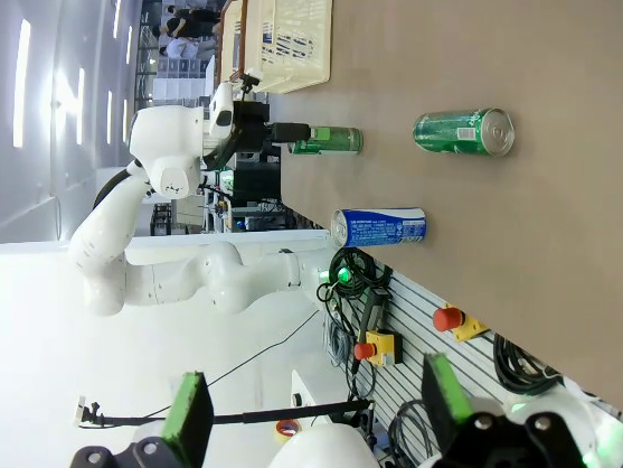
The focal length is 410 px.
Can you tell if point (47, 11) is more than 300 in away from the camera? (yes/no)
No.
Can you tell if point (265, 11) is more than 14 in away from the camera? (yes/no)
Yes.
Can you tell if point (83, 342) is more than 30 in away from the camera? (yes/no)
Yes.
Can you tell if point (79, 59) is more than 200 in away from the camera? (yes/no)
No.
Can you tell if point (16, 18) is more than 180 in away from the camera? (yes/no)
No.
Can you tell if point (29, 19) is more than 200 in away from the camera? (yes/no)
No.
